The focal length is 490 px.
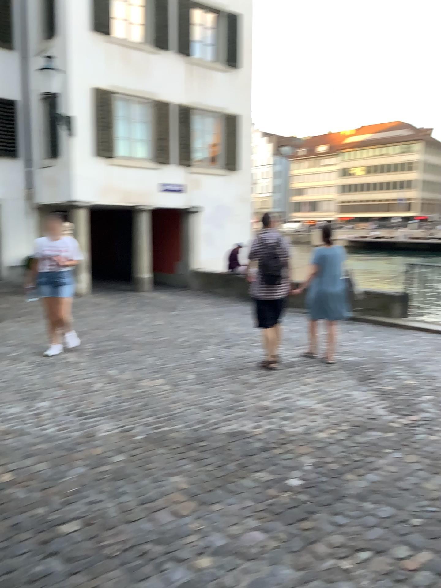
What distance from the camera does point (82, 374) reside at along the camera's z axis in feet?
16.1

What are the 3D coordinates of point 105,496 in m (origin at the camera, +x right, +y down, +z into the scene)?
(-0.62, 1.14, 2.68)

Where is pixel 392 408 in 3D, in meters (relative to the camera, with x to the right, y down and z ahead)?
(1.47, 1.03, 4.16)

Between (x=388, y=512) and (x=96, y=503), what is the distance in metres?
1.54

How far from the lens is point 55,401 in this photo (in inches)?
162

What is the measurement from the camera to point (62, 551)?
7.25 ft

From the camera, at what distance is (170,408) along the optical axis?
4043 mm

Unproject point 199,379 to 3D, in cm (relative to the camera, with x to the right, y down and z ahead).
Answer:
(-20, 92, 492)

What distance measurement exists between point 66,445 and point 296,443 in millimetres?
1567

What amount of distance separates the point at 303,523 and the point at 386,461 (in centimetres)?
97

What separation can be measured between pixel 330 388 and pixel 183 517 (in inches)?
101

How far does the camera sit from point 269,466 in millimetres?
3059

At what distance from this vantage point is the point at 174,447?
10.8ft

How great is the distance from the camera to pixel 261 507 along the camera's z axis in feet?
8.48

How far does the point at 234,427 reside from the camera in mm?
3682

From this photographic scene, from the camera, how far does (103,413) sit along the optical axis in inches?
153
